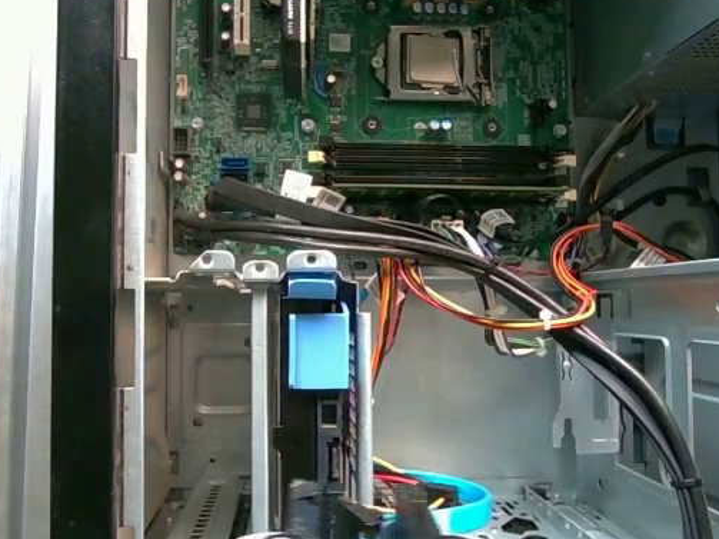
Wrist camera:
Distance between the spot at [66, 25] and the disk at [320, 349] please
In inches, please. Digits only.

5.2

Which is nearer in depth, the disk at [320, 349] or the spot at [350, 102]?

disk at [320, 349]

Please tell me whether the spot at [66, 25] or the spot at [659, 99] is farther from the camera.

spot at [659, 99]

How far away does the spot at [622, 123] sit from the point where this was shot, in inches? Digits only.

14.0

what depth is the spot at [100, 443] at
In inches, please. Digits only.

6.6

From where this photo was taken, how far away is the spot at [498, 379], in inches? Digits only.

14.4

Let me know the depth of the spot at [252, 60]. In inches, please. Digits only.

13.4

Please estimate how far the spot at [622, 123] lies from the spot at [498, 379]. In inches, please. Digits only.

6.9

